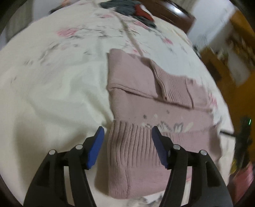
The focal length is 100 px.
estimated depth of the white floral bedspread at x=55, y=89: 159 mm
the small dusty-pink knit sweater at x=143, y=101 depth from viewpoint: 234 mm
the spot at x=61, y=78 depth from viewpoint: 175 mm
